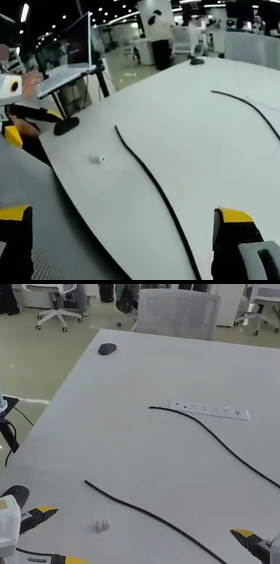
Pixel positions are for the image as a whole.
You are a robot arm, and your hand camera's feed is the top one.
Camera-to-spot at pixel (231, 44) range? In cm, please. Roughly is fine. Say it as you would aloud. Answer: Eighty-eight centimetres.
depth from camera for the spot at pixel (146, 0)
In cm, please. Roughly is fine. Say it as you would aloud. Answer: Four hundred thirty-four centimetres.
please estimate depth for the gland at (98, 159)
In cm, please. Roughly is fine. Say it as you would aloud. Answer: Thirty-seven centimetres.
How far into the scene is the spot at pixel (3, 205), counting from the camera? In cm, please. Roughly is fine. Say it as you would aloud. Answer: Sixteen centimetres.
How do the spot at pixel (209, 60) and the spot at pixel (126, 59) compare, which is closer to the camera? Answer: The spot at pixel (209, 60).
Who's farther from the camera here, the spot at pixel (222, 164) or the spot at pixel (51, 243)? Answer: The spot at pixel (222, 164).
